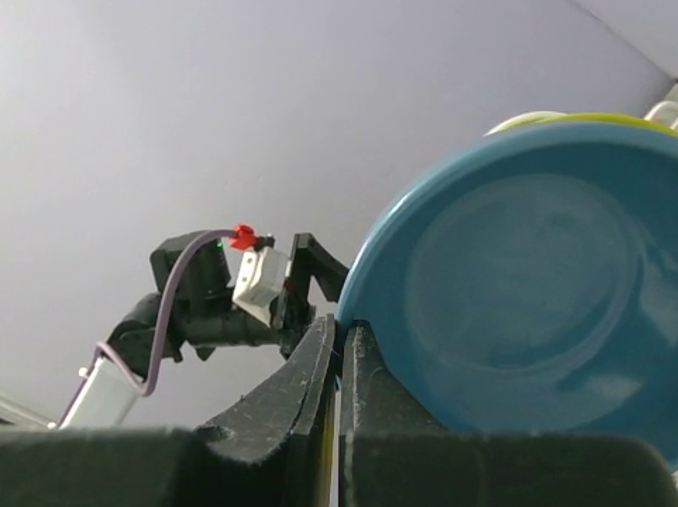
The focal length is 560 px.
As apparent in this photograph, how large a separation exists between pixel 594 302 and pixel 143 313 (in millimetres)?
501

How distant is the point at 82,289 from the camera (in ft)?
3.059

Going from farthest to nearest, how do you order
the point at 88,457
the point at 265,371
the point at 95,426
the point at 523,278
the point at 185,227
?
the point at 265,371 > the point at 185,227 > the point at 95,426 > the point at 523,278 > the point at 88,457

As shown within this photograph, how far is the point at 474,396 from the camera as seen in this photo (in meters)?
0.177

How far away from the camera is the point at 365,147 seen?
2.653ft

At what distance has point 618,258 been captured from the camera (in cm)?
16.2

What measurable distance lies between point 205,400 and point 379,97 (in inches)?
23.71

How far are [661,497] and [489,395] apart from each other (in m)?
0.153

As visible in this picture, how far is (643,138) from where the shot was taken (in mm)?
120

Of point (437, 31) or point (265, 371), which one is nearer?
point (437, 31)

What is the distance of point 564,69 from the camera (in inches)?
29.39

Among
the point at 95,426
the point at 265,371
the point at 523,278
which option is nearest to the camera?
the point at 523,278

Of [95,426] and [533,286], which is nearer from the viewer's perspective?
[533,286]

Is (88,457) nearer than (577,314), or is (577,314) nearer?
(88,457)

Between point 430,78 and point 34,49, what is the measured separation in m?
0.562

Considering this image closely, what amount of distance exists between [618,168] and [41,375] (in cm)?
107.7

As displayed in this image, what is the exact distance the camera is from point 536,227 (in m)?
0.161

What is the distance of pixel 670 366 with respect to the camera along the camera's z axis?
160mm

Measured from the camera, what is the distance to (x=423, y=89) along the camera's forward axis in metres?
0.773

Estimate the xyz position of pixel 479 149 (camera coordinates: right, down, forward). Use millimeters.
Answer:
(32, -23, 124)

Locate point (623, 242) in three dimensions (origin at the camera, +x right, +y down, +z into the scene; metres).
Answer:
(0.084, -0.003, 0.159)

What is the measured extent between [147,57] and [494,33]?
482mm

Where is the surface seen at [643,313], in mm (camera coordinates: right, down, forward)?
(93, 18, 164)
